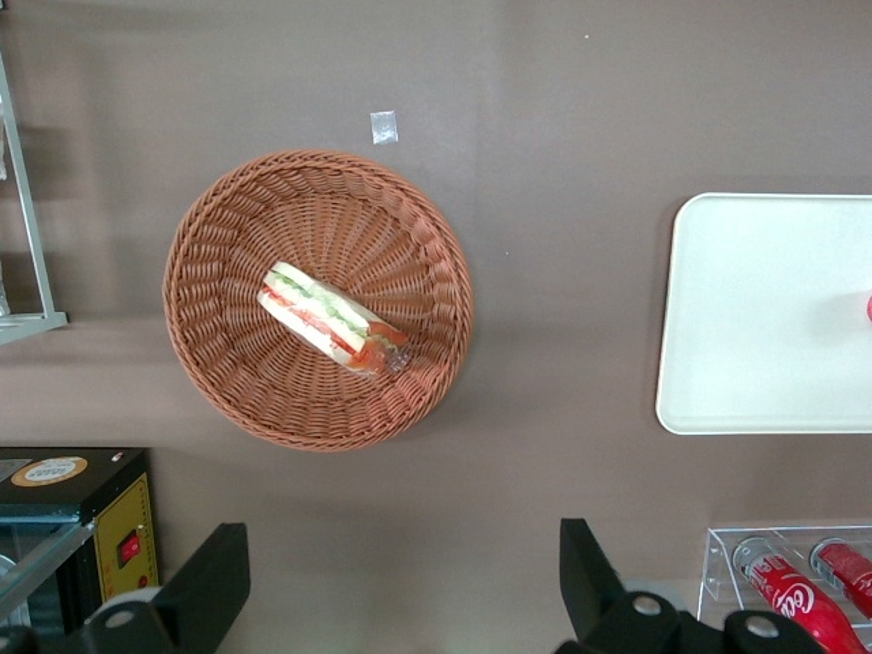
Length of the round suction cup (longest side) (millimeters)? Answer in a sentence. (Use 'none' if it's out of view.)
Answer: none
